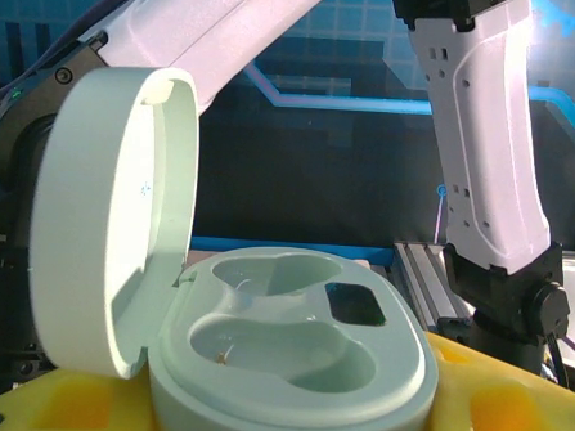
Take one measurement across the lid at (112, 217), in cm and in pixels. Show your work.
Physical span ≈ 4.2 cm
Edges: (94, 372), (130, 68)
Span in the image = √((130 − 94)² + (372 − 68)²) = 306 px
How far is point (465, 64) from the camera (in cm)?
30.7
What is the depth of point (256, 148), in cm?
72.9
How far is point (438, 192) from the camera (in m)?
0.729
